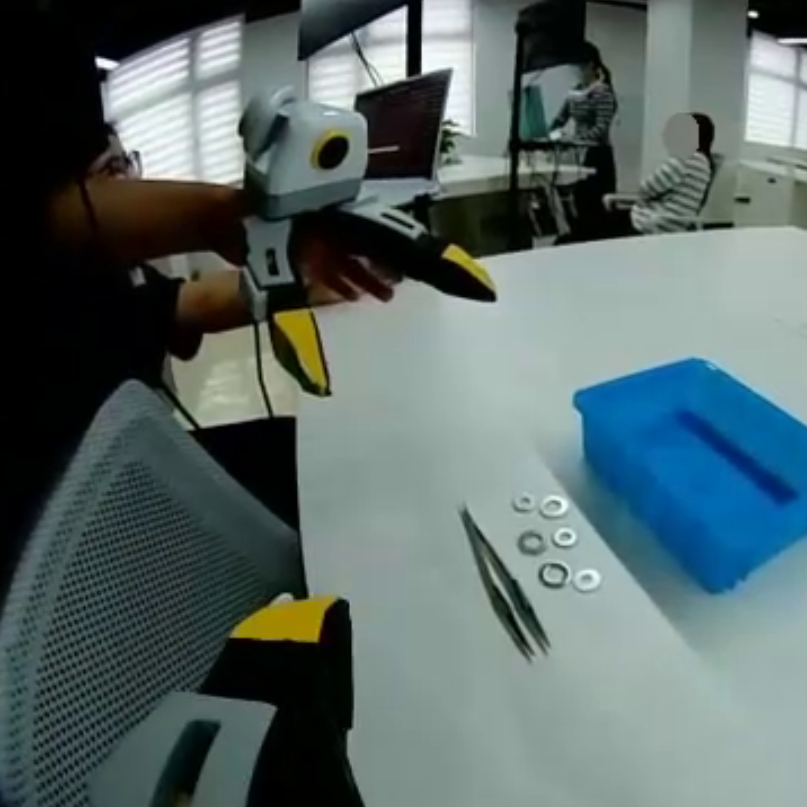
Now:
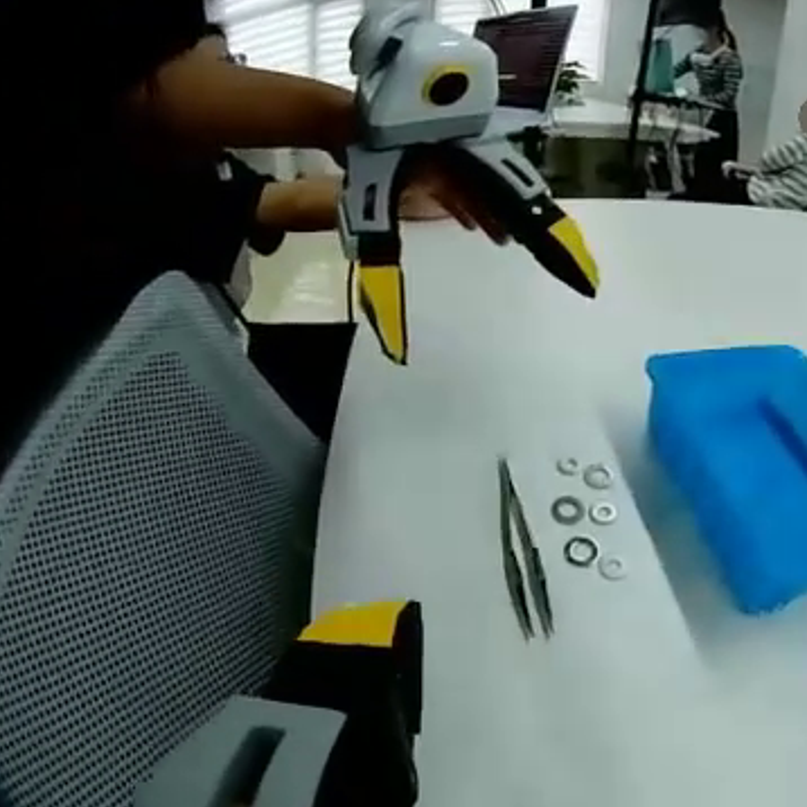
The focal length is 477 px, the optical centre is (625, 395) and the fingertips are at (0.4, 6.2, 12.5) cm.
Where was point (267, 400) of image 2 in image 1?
[236, 495]
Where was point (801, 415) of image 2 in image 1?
[718, 415]
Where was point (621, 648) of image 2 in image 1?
[611, 648]
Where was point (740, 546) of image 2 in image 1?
[692, 539]
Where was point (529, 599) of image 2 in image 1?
[521, 624]
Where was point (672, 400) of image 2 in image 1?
[602, 426]
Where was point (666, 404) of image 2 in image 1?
[597, 431]
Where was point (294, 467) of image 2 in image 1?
[275, 558]
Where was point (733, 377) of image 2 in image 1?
[651, 395]
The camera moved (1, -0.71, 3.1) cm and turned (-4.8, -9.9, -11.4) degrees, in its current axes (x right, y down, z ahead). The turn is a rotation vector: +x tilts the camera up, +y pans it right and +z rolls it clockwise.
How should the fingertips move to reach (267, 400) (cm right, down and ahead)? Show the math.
Match in image 1: (236, 495)
Lens distortion: too large to triangulate
Depth ≈ 23.3 cm
Right of the camera ≈ -22.1 cm
Down from the camera ≈ 0.3 cm
From the fingertips = (right, down, depth) - fingertips = (-22.1, 0.3, 23.3) - (0.4, 6.2, 12.5) = (-22.5, -5.9, 10.8) cm
Between the fingers? no
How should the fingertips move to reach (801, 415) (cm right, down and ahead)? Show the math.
Match in image 1: (718, 415)
Lens distortion: too large to triangulate
Depth ≈ 33.0 cm
Right of the camera ≈ 12.8 cm
Down from the camera ≈ 1.5 cm
From the fingertips = (right, down, depth) - fingertips = (12.8, 1.5, 33.0) - (0.4, 6.2, 12.5) = (12.4, -4.7, 20.5) cm
Between the fingers? no
